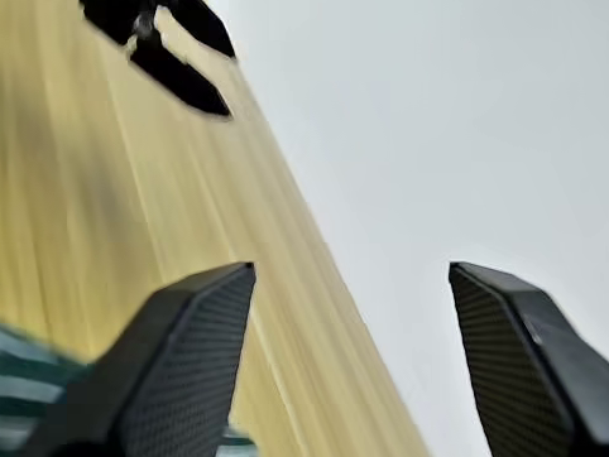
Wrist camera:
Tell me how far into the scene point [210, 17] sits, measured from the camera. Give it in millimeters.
340 millimeters.

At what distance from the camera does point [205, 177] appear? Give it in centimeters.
50.7 centimeters.

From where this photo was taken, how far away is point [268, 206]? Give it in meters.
0.634 meters.

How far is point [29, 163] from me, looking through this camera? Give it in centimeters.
29.8 centimeters.

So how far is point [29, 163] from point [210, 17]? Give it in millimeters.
187 millimeters.

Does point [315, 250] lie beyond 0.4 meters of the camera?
Yes.

